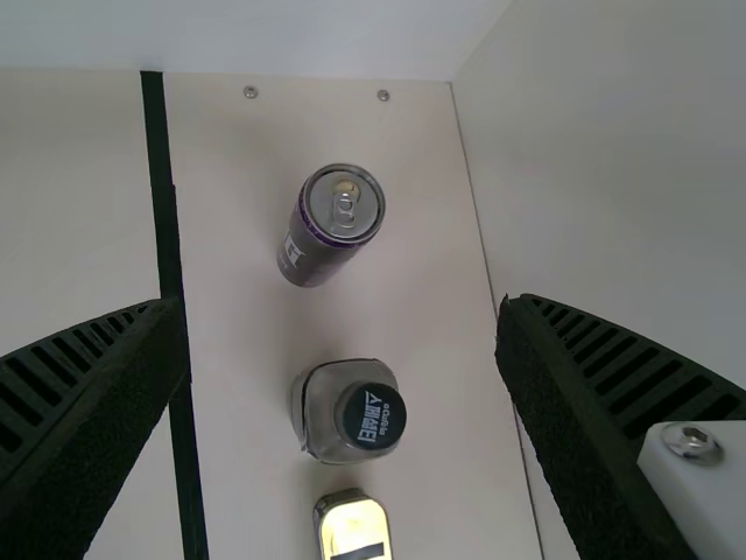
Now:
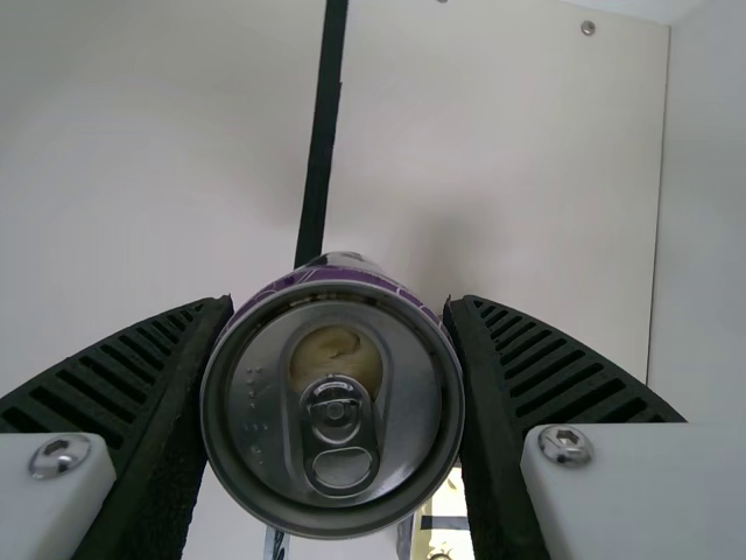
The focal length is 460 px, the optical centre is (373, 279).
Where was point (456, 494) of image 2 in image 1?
[356, 527]
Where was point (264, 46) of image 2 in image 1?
[91, 167]
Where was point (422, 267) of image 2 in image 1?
[285, 331]
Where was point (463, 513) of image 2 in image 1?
[366, 543]
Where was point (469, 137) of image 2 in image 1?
hidden
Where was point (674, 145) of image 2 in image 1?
[475, 175]
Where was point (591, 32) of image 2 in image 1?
[386, 98]
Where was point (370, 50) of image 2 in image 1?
[194, 151]
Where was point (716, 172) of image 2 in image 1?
[506, 193]
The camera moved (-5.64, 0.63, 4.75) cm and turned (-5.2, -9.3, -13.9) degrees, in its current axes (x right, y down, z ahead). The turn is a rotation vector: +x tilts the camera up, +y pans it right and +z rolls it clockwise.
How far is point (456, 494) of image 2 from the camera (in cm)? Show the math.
Same point in image 1: (356, 527)
Lens distortion: small
Corrected for the turn = (356, 527) rotated by (5.2, 9.3, 13.9) degrees = (378, 473)
Shift in x = 378 - 456 = -78 px
Pixels from centre = 378 - 373 = 5 px
Depth = (focal length * move right - pixels from centre * move ahead) / shift = (460 * (-5.64) - 5 * 4.75) / (-78) = (-2594.4 - 23.75) / (-78) = -2618.15 / (-78) = 33.6 cm
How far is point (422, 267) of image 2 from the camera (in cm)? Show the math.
Same point in image 1: (285, 331)
Lens distortion: small
Corrected for the turn = (285, 331) rotated by (5.2, 9.3, 13.9) degrees = (356, 276)
Shift in x = 356 - 422 = -66 px
Pixels from centre = 356 - 373 = -17 px
Depth = (focal length * move right - pixels from centre * move ahead) / shift = (460 * (-5.64) - (-17) * 4.75) / (-66) = (-2594.4 - (-80.75)) / (-66) = -2513.65 / (-66) = 38.1 cm
